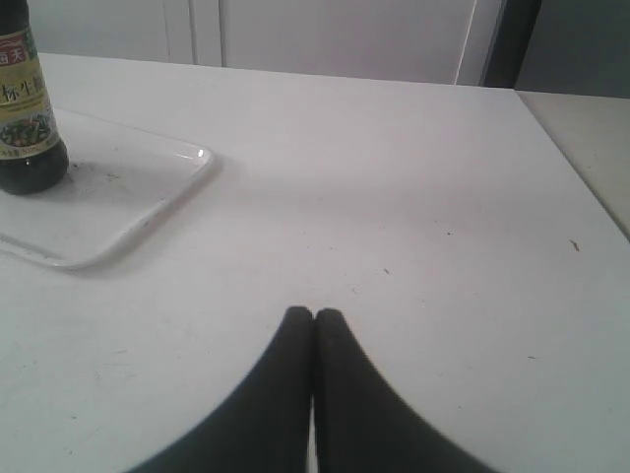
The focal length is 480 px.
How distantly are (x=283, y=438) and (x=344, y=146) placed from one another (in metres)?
0.469

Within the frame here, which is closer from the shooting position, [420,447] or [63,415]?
[420,447]

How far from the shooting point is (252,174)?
46.5cm

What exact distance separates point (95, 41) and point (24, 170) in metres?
0.883

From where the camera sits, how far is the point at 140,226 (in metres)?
0.385

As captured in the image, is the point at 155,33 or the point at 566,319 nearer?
the point at 566,319

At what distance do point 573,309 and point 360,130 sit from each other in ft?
0.960

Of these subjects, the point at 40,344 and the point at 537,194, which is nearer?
the point at 40,344

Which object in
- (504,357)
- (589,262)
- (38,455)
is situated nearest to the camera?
(38,455)

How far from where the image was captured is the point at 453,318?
0.336 metres

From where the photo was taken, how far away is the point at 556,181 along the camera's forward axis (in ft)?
1.618

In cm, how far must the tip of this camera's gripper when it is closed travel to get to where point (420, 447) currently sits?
5.7

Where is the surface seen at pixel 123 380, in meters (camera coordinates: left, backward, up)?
(0.109, -0.281, -0.094)

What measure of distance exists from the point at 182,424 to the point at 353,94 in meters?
0.480

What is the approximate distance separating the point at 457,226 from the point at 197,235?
22.0 centimetres

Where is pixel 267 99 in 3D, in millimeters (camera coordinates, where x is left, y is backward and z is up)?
(58, -608, 147)

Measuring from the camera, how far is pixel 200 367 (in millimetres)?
291

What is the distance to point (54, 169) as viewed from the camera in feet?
1.364

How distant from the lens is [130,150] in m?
0.483

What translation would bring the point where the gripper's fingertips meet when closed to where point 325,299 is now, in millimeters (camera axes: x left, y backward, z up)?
(-9, -222, -26)

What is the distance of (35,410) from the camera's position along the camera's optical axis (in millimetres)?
263

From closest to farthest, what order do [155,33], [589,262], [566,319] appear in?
[566,319] < [589,262] < [155,33]

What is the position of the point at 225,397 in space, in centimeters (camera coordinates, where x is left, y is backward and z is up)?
(5.0, -27.6, -10.2)

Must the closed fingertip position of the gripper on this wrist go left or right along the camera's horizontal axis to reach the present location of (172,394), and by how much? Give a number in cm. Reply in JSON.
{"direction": "left", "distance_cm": 7.9}

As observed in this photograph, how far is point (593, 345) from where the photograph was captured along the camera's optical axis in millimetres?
327

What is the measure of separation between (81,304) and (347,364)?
285 millimetres

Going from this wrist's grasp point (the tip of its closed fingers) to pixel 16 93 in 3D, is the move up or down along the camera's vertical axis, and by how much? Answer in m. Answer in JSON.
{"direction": "up", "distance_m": 0.124}
